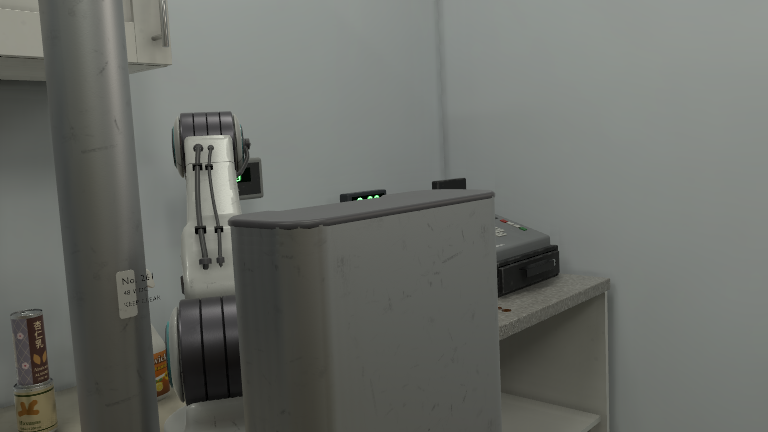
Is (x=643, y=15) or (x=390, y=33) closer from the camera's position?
(x=643, y=15)

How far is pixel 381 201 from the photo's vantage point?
544 mm

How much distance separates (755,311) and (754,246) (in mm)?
176

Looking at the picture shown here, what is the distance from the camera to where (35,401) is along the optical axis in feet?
3.960

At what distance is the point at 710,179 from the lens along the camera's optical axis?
1881 mm

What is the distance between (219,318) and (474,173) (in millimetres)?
1805

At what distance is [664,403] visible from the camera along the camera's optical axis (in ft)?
6.677

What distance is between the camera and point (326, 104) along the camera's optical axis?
79.55 inches

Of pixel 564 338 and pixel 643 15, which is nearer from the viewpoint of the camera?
pixel 643 15

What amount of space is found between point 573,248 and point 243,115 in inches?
43.29

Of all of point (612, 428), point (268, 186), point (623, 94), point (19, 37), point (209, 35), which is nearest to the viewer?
point (19, 37)

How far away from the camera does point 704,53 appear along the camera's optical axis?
1.855 meters

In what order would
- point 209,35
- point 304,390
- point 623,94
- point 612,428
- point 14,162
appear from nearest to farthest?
point 304,390 → point 14,162 → point 209,35 → point 623,94 → point 612,428

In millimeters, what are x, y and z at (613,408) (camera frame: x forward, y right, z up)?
(2144, 716, -601)

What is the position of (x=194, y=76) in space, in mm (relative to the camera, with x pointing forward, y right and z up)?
(1683, -464, 342)

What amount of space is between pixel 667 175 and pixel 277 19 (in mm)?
1178

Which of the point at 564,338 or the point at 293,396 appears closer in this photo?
the point at 293,396

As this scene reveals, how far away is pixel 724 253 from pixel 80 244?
1823 mm

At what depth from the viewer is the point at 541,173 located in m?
2.217

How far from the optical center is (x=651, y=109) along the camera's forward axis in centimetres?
196.5

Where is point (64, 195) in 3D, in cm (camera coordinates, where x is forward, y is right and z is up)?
(45.1, -21.0, 1.3)

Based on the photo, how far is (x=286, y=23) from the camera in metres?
1.897

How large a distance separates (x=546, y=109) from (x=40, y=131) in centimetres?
145.2
